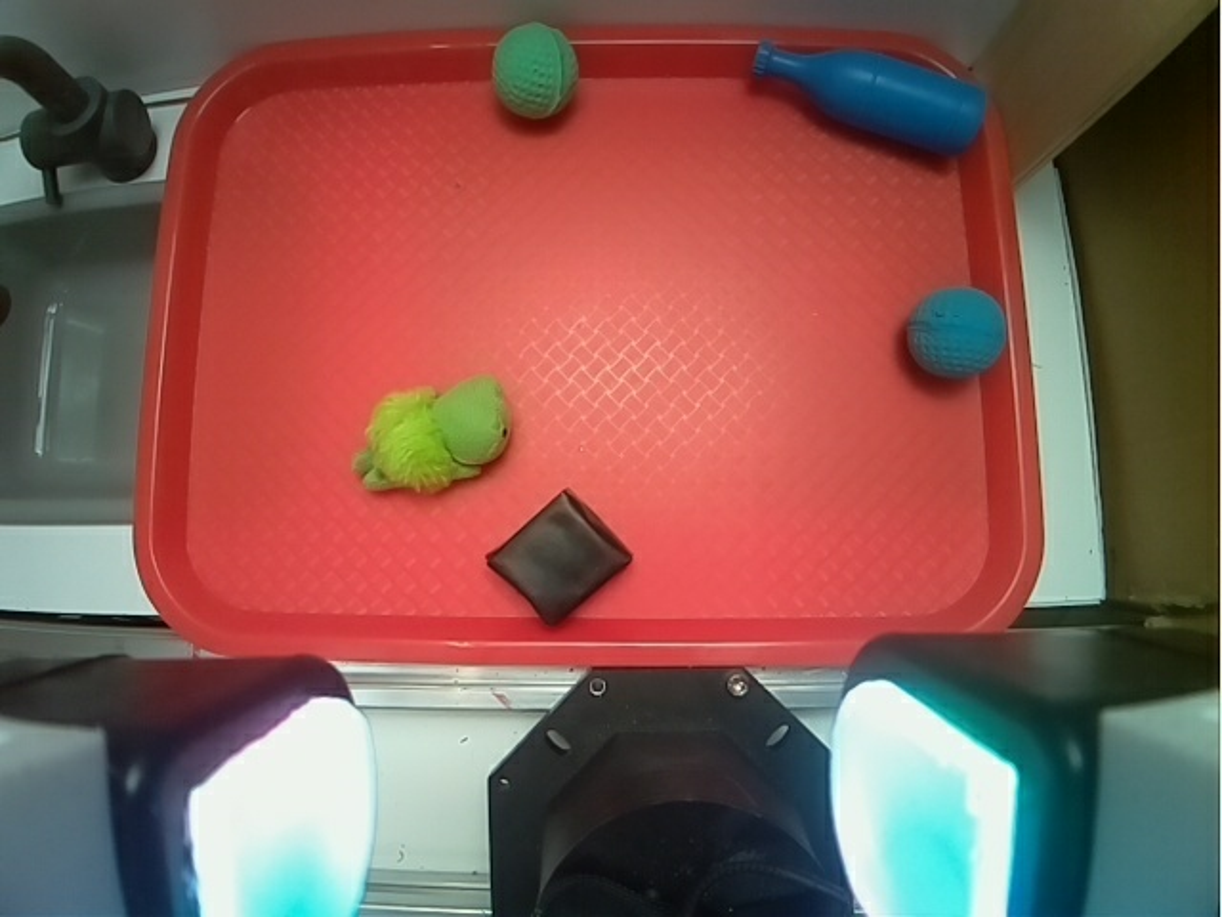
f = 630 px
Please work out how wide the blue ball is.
0.041 m.
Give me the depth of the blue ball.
0.261 m.
